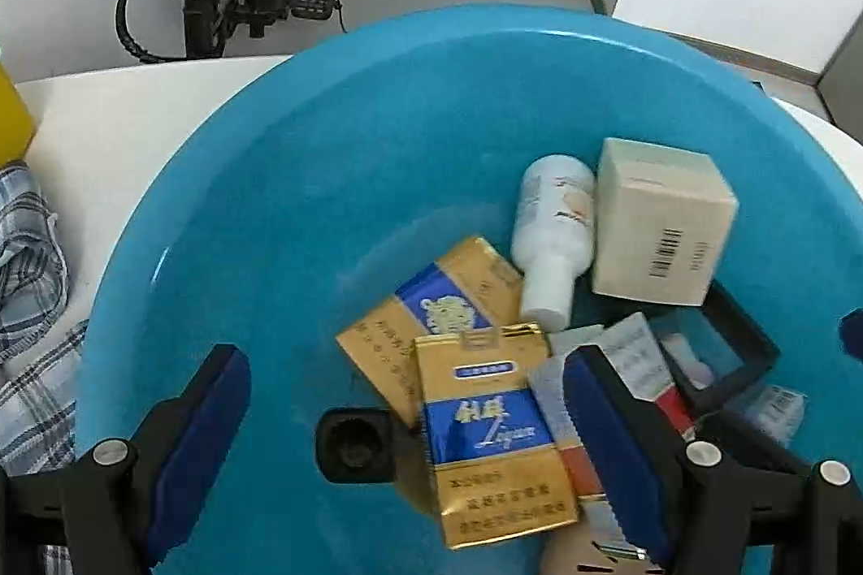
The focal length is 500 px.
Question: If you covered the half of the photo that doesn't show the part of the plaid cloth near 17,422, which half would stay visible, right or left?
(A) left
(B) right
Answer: A

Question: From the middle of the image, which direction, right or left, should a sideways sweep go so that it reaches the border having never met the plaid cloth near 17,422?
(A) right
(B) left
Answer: A

